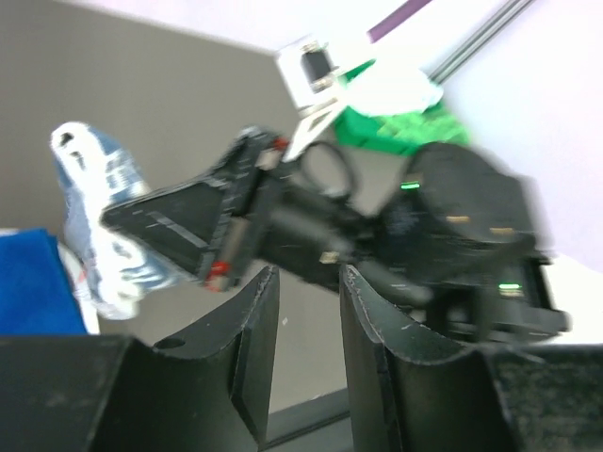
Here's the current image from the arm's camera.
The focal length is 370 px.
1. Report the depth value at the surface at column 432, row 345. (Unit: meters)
Estimated at 0.071 meters.
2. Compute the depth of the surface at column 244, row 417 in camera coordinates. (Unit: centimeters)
Around 7.0 centimeters.
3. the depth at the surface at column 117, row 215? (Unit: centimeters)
The surface at column 117, row 215 sits about 22.9 centimeters away.
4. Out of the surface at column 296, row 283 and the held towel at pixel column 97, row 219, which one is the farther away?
The surface at column 296, row 283, it's more distant.
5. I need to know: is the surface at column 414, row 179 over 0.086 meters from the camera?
Yes.
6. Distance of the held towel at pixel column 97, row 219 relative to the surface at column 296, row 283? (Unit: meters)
They're about 0.411 meters apart.
